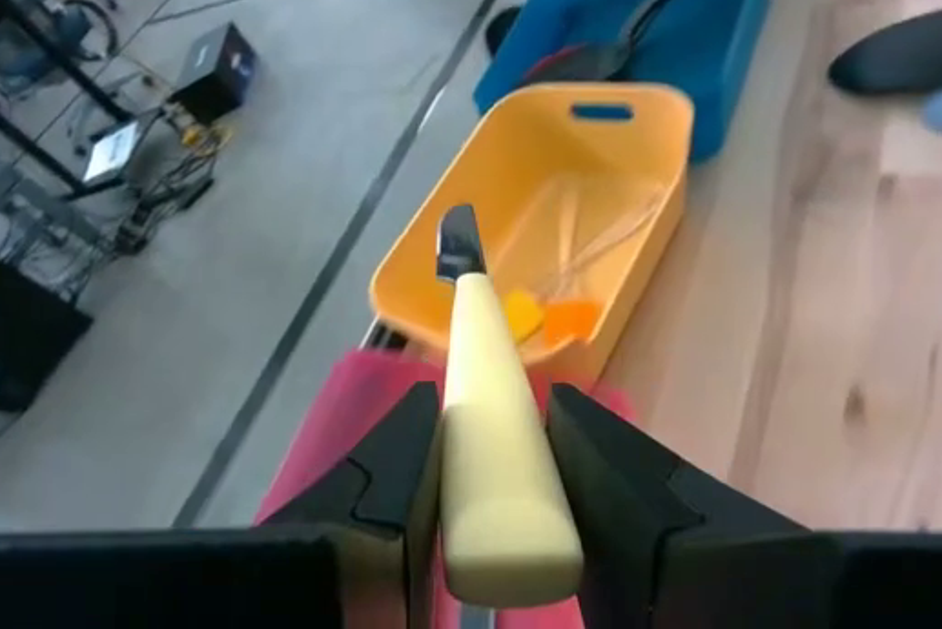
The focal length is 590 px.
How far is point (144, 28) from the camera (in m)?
4.47
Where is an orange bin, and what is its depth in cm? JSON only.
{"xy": [567, 170], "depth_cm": 45.3}
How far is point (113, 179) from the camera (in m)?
2.85
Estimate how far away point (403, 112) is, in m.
2.31
